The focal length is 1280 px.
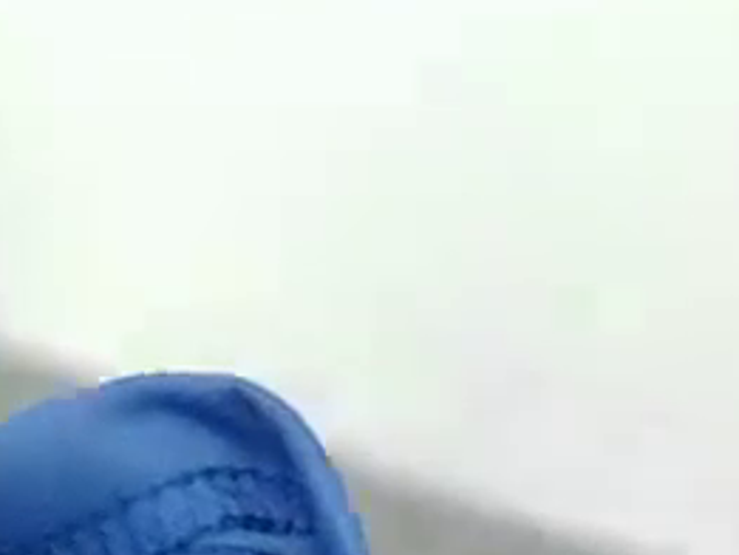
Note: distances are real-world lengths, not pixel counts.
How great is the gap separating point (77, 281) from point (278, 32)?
15.6cm

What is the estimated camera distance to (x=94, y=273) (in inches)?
22.98

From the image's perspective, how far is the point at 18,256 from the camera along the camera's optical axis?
1.912 ft

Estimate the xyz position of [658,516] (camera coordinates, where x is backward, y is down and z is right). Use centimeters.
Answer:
(-62.4, 11.7, 14.1)

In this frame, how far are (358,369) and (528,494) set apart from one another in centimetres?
10.8

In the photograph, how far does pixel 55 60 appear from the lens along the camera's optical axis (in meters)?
0.532

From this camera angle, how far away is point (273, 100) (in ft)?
1.746

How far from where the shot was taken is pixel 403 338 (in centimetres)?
58.8

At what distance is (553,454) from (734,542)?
10.3cm

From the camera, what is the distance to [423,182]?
0.546m

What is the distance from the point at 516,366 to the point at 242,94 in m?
0.176

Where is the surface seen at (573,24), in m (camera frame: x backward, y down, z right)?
(-0.502, -0.097, 0.078)

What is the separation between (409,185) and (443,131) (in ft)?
0.093

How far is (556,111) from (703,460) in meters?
0.191

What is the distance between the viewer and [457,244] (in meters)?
0.560

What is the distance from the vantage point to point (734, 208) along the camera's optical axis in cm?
53.5

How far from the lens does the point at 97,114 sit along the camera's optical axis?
21.38 inches

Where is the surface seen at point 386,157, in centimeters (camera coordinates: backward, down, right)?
(-54.2, -5.0, 0.7)
